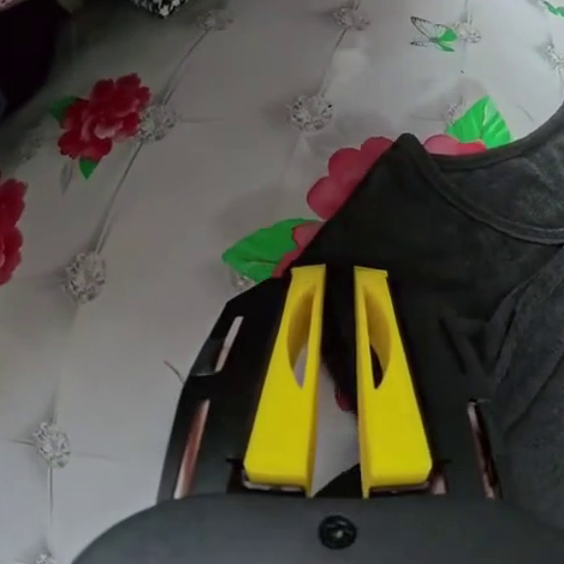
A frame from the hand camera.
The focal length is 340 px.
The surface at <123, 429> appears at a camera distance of 208 millimeters.
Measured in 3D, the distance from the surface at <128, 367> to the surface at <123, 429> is 43 millimeters.
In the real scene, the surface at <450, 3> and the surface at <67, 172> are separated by 413 millimeters, point to point.
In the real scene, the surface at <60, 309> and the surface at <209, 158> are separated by 154 millimeters, point to point.
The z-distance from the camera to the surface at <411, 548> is 42 millimeters.
